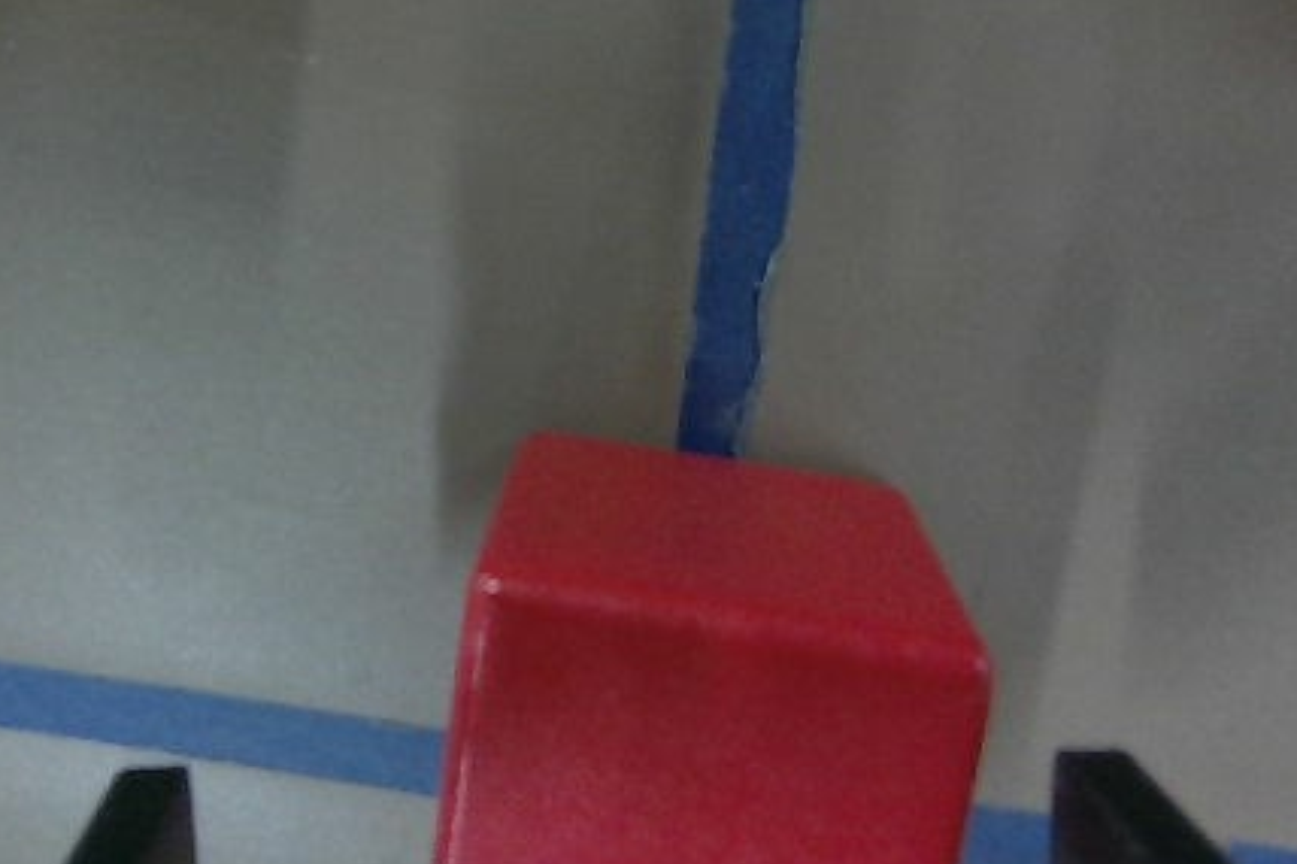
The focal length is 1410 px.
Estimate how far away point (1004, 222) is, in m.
0.168
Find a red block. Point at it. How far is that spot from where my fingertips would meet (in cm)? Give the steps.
Where the fingertips would meet: pixel (612, 789), depth: about 16.0 cm
Red block: pixel (722, 677), depth: about 13.0 cm
Forward = object depth - fingertip depth = 13.0 - 16.0 = -3.0 cm
Right of the fingertips: about 0.8 cm
Down from the fingertips: about -2.1 cm
Distance = sqrt(forward^2 + right^2 + down^2) = sqrt((-3.0)^2 + 0.8^2 + (-2.1)^2) = 3.7 cm
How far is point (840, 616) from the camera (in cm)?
13.4
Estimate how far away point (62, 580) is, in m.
0.193
